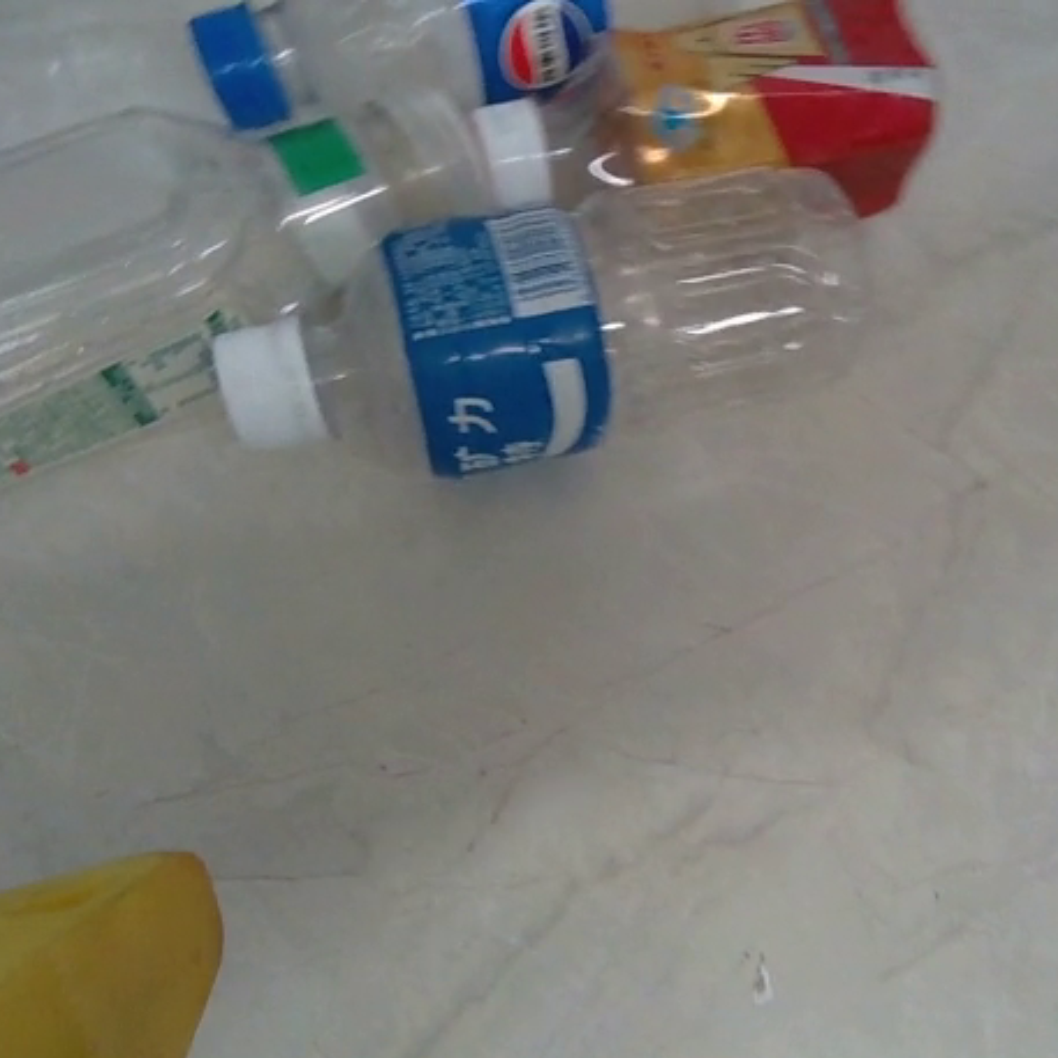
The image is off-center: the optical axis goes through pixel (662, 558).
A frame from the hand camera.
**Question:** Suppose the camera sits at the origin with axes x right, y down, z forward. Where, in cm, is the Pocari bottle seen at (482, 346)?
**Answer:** (-4.1, -4.8, 20.4)

